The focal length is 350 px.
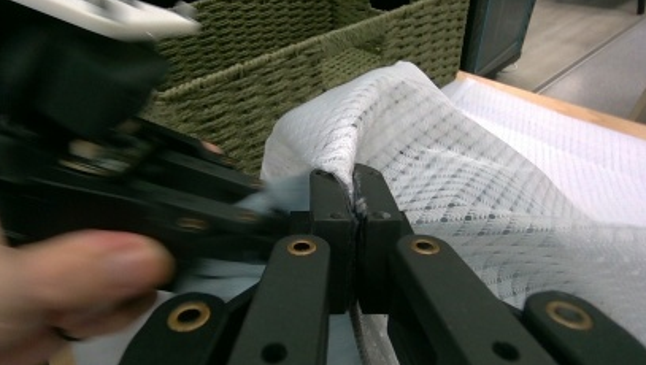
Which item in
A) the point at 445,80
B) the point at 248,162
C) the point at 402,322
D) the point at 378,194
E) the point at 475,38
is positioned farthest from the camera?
the point at 475,38

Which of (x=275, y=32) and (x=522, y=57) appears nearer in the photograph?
(x=275, y=32)

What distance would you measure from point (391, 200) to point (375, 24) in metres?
0.291

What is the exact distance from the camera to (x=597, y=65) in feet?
5.589

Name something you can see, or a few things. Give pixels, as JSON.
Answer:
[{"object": "mesh bag", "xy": [464, 175]}]

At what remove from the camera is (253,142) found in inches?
11.98

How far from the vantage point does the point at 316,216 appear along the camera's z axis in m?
0.083

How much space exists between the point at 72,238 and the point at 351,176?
0.093 m

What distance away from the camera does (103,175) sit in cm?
11.7

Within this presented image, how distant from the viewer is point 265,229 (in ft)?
0.436

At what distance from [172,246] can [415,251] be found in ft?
0.292

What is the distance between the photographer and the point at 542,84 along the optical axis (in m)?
1.644

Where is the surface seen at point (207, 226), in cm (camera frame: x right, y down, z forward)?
(-4.2, 1.6, 12.4)

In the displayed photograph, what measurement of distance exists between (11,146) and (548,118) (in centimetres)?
43.0

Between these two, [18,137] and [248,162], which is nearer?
[18,137]

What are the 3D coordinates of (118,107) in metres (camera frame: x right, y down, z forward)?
(-0.065, -0.024, 0.108)

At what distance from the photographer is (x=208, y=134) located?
27.8cm

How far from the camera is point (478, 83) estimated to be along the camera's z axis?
0.443 metres
